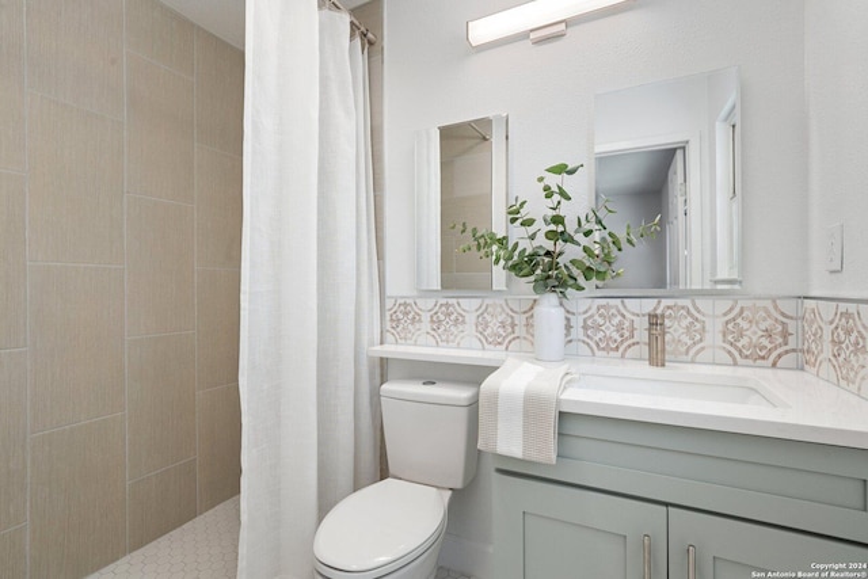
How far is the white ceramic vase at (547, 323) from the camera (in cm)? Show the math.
Edge pixels: (549, 293), (549, 361)
Physical size ≈ 22.7 cm
Size in pixels = 361 - 293 = 68 px
Focal length ≈ 410 px
Distance from the camera = focal length · physical size / size in pixels = 410 · 22.7 / 68 = 136.9 cm
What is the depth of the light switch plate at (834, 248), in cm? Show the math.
Edge pixels: (835, 224), (834, 273)
Physical size ≈ 12.6 cm
Size in pixels = √((835 - 834)² + (273 - 224)²) = 49 px
Distance from the camera = focal length · physical size / size in pixels = 410 · 12.6 / 49 = 105.4 cm
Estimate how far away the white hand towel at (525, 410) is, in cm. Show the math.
Edge pixels: (526, 359), (526, 461)
Physical size ≈ 24.9 cm
Size in pixels = 461 - 359 = 102 px
Distance from the camera = focal length · physical size / size in pixels = 410 · 24.9 / 102 = 100.1 cm
